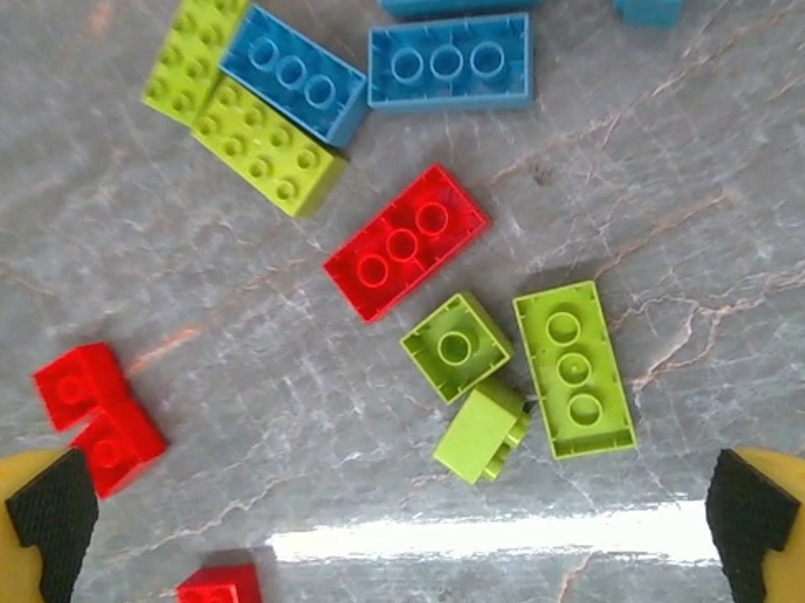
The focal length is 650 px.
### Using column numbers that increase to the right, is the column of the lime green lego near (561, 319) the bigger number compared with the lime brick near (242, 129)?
Yes.

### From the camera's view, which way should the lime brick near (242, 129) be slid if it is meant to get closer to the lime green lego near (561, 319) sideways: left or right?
Right.

